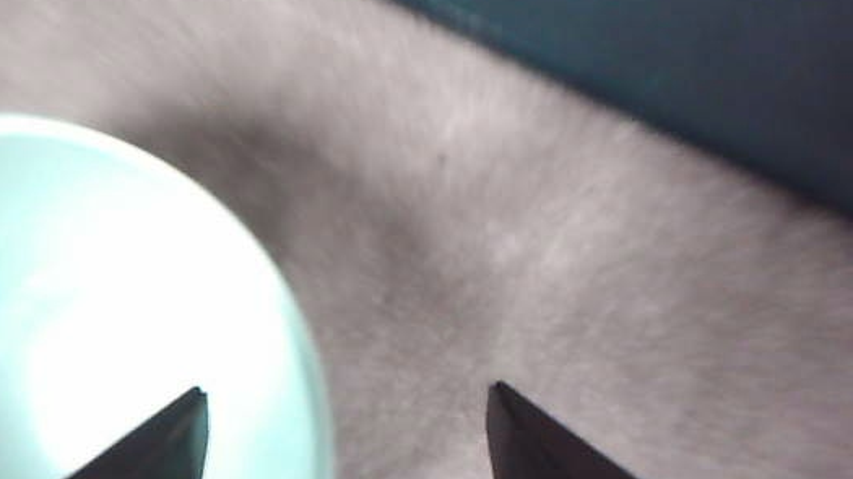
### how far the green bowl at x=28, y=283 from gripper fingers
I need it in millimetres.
99 mm

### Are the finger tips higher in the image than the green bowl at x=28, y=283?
no

